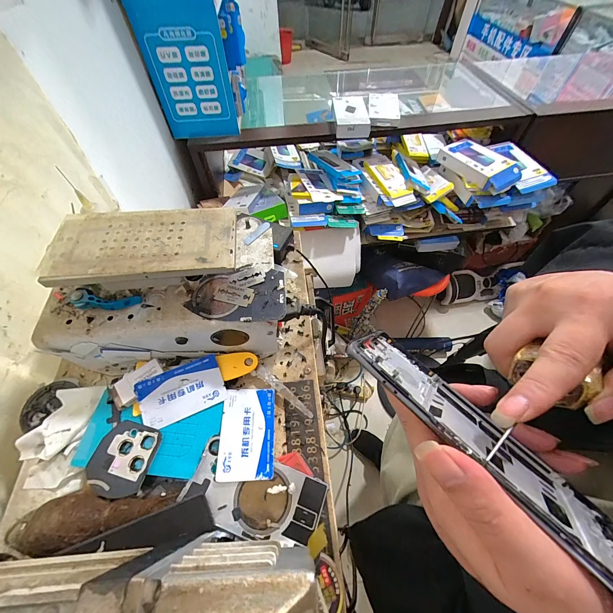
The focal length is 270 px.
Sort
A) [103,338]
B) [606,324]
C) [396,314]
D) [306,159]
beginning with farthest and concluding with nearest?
[396,314]
[306,159]
[103,338]
[606,324]

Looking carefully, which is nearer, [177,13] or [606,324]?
[606,324]

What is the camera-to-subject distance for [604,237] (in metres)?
0.20

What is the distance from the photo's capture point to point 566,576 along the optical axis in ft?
0.35

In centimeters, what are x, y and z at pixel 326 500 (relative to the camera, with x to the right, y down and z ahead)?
(2.0, 18.7, 26.4)

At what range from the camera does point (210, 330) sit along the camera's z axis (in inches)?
10.97

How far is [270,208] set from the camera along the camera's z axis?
3.156ft

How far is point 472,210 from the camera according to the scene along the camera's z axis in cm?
104.1

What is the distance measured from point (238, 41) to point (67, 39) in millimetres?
414

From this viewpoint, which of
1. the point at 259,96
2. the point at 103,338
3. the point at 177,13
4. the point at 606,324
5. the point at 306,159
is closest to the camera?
the point at 606,324

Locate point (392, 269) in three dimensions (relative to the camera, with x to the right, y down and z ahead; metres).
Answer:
(0.353, -0.151, 1.130)

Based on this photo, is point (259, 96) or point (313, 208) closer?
point (313, 208)

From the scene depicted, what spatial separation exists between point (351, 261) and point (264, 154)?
0.59 meters

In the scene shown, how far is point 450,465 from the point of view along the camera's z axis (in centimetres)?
11.8

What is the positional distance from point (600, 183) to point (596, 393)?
1944mm

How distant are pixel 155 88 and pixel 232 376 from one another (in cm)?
90.0

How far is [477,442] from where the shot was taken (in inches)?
6.06

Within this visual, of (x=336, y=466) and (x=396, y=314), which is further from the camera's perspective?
(x=396, y=314)

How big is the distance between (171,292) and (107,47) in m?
0.68

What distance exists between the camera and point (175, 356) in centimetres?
31.5

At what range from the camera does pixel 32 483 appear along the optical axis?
10.58 inches

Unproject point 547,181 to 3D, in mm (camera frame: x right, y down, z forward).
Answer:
(834, -433, 949)

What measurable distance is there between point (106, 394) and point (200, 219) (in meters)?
0.21
